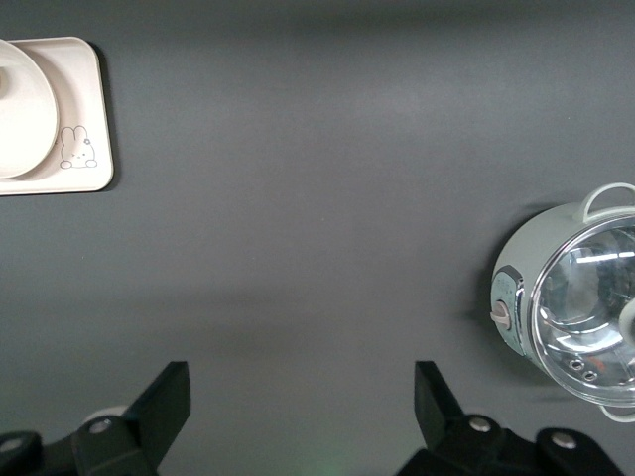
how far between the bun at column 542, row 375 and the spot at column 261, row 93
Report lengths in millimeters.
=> no bun in view
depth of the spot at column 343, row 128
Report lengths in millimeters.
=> 561 mm
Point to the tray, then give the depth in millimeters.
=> column 85, row 109, 573 mm
